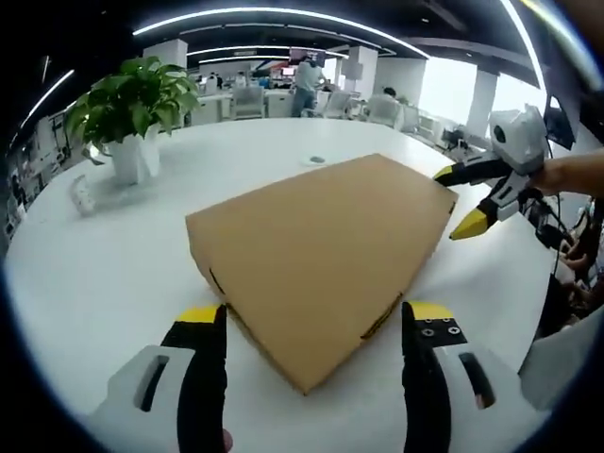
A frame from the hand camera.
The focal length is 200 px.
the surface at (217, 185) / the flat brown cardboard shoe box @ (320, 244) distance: 305mm
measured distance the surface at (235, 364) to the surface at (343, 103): 3151mm
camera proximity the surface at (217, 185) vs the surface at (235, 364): the surface at (235, 364)
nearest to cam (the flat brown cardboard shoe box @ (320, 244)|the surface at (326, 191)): the flat brown cardboard shoe box @ (320, 244)
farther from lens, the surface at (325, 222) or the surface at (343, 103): the surface at (343, 103)
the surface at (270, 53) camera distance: 4734mm
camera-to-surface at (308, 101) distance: 2652mm
